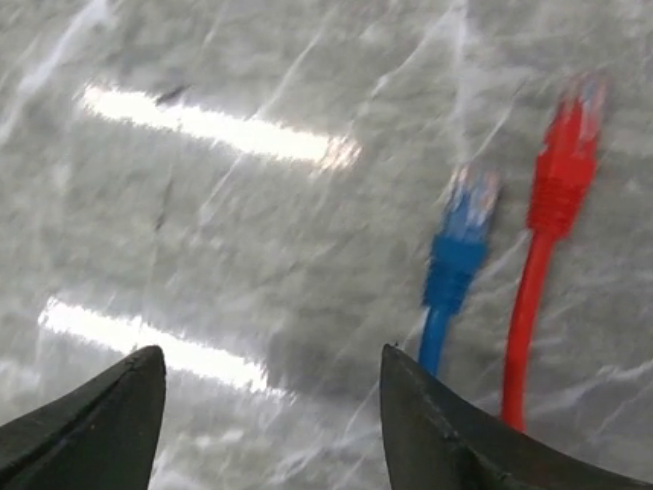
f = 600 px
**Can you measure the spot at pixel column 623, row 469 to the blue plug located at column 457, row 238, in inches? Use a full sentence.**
The Euclidean distance from the spot at pixel column 623, row 469 to the blue plug located at column 457, row 238 measures 3.4 inches.

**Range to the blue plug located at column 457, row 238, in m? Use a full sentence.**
Seen from the camera, the blue plug located at column 457, row 238 lies at a depth of 0.174 meters.

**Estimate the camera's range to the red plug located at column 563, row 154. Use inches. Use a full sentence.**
The depth of the red plug located at column 563, row 154 is 6.6 inches.

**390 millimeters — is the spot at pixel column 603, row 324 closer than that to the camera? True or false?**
true

